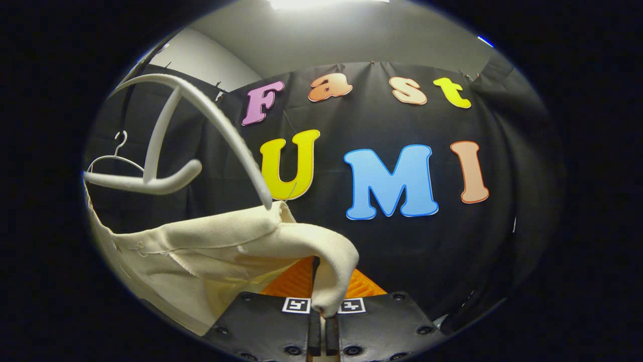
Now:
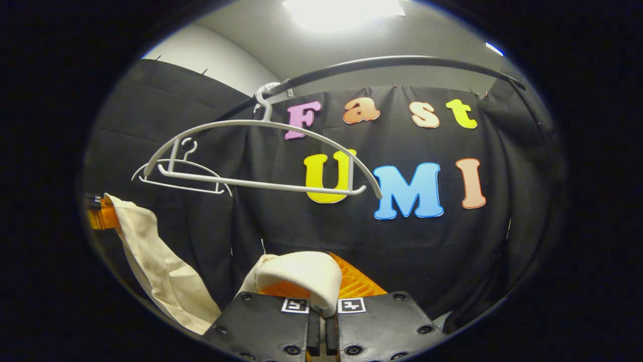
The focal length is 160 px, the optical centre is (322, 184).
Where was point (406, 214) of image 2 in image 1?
[388, 212]
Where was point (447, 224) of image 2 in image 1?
[442, 225]
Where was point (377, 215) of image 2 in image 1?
[350, 214]
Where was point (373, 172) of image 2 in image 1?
[344, 158]
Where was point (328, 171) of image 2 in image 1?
[286, 158]
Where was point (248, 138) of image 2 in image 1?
[205, 128]
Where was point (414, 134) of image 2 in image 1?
[396, 112]
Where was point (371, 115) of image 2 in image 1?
[341, 90]
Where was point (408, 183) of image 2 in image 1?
[390, 171]
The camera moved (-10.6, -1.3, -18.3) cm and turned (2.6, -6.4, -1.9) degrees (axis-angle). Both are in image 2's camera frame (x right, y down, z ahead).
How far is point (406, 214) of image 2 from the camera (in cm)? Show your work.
Same point in image 1: (388, 212)
Lens distortion: too large to triangulate
Depth by eye ≈ 68.0 cm
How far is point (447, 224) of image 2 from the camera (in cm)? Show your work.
Same point in image 1: (442, 225)
Lens distortion: too large to triangulate
Depth by eye ≈ 58.3 cm
